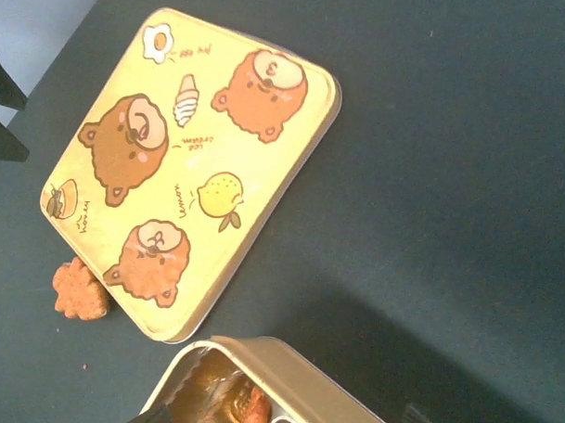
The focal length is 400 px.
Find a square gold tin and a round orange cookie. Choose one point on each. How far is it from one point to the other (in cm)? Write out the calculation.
Square gold tin: at (210, 117), depth ~ 26.2 cm
Round orange cookie: at (83, 301), depth ~ 26.0 cm
Difference in the image plane ~ 14.6 cm
Depth difference = 26.2 - 26.0 = 0.2 cm
Straight-line distance = sqrt(difference in the image plane**2 + depth difference**2) = sqrt(14.6**2 + 0.2**2) = 14.6 cm
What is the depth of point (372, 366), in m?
0.19
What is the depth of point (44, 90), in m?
0.38
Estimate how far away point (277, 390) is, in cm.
14.5
